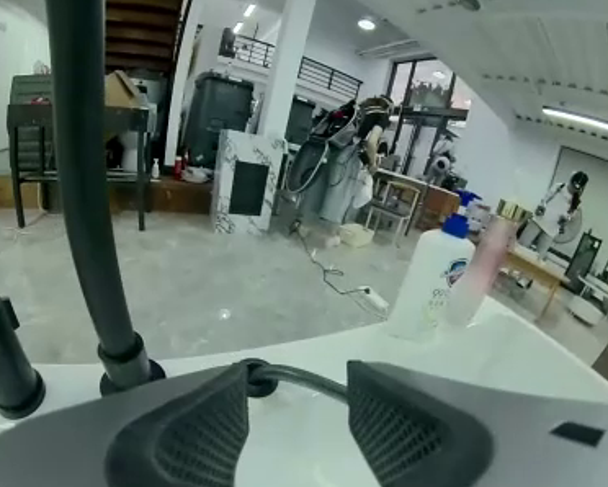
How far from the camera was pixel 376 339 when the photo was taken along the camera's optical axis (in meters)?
0.284

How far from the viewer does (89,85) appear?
0.229ft

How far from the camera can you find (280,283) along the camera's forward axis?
1.418 metres

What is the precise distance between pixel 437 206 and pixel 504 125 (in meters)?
3.141

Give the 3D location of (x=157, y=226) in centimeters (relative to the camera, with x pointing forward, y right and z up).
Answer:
(170.2, -111.7, 13.5)

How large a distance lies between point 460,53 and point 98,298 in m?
4.395

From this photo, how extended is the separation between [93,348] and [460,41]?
178.87 inches

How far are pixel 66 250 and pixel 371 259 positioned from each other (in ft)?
7.496

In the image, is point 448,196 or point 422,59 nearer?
point 448,196

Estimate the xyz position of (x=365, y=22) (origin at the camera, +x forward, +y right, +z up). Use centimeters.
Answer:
(550.5, 179.4, 627.3)

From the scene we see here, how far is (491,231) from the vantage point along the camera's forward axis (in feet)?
1.057

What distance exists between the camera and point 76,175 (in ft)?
0.263

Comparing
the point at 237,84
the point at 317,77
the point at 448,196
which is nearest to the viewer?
the point at 237,84

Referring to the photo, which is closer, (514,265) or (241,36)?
(514,265)

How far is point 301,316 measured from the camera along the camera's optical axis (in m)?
1.192

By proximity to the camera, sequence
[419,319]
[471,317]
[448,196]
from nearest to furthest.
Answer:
[419,319], [471,317], [448,196]

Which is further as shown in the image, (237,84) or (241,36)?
(241,36)

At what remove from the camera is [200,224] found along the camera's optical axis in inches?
76.02

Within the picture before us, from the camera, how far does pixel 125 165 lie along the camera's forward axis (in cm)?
185.5

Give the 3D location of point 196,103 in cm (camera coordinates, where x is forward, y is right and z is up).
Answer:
(200.7, -99.1, 131.9)

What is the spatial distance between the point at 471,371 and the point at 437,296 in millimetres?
293

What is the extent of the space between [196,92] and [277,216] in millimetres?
1482

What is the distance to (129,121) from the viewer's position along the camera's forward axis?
4.052ft
